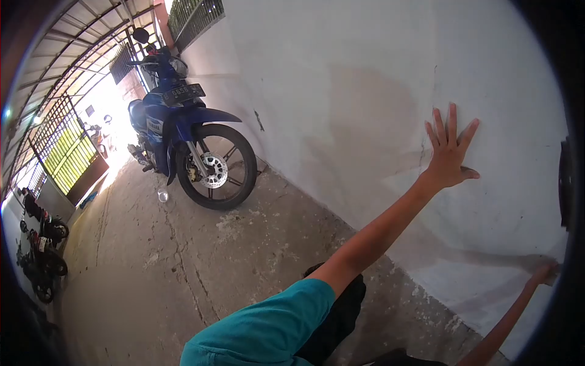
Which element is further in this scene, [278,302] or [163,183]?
[163,183]

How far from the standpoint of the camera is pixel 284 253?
884 mm

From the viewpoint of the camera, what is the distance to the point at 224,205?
1133 mm

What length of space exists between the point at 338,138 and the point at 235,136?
0.66 m

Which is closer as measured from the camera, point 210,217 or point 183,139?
point 183,139

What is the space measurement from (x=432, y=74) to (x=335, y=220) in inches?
31.77

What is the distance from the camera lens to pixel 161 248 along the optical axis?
1009mm

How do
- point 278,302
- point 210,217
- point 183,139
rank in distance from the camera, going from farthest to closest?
point 210,217, point 183,139, point 278,302

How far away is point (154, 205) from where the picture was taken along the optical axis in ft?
4.39

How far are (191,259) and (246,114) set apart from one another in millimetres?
953

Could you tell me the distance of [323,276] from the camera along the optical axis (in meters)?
0.26

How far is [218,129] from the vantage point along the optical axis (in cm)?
100.8

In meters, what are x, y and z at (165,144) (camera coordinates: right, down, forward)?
(-0.754, -0.244, 0.965)

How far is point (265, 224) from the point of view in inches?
39.53

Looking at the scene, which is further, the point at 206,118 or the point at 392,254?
the point at 206,118

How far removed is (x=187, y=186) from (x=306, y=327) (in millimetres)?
1160

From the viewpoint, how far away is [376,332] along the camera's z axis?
53.8 centimetres

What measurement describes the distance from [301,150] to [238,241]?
58.3cm

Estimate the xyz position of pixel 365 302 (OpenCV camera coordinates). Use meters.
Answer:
(0.334, 0.508, 0.634)

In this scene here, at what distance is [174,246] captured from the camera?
1.02 metres

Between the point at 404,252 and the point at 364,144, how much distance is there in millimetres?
497

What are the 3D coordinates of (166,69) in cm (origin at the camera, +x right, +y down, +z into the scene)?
(-74.8, -71.1, 81.6)

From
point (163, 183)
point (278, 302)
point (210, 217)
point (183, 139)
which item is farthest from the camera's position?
point (163, 183)
